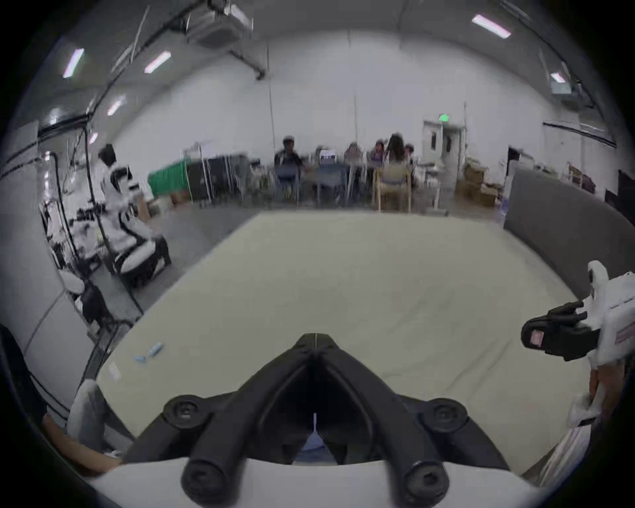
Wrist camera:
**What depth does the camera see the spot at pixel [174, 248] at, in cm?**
About 236.0 cm

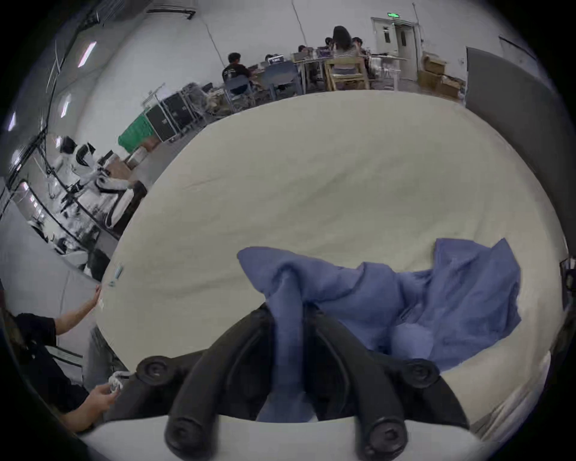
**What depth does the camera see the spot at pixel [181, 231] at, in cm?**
About 40.5 cm

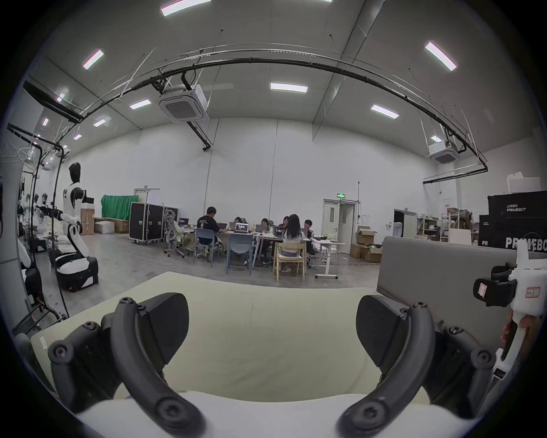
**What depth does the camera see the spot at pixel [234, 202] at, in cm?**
About 591.6 cm

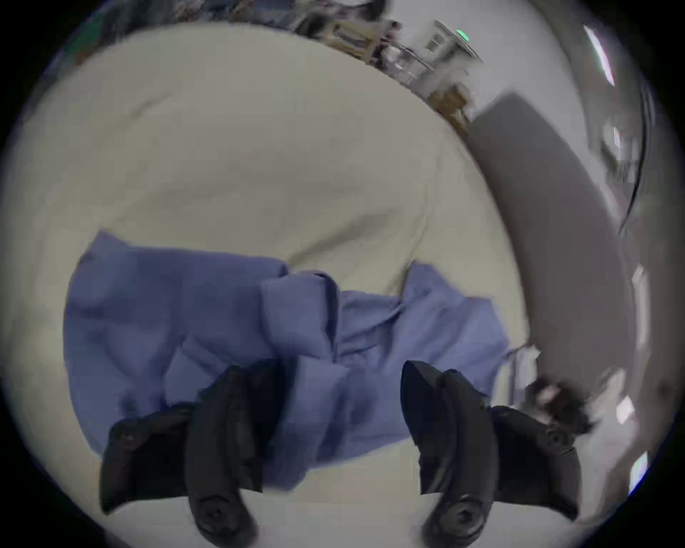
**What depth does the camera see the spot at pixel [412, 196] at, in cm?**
About 28.1 cm

